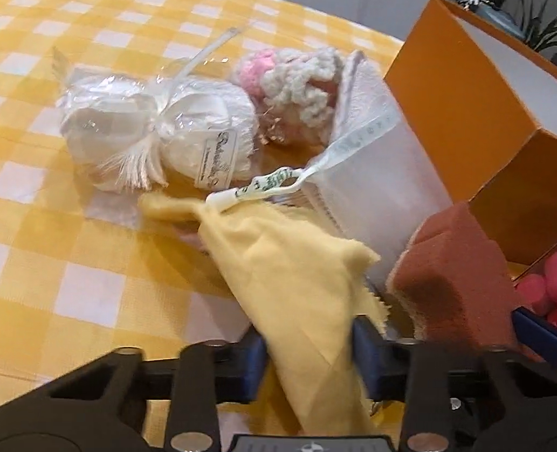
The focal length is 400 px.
[request] Which is closer to the camera if you compare the spot at <192, 6> and the spot at <402, 303>?
[reply] The spot at <402, 303>
[request] closer to camera: the spot at <377, 216> or the spot at <21, 68>?
[reply] The spot at <377, 216>
[request] Say which is nearer to the lens: the spot at <365, 39> or the spot at <329, 390>.
[reply] The spot at <329, 390>
[request] Can you tell how far the spot at <117, 47> is from the camera?
[reply] About 11 inches
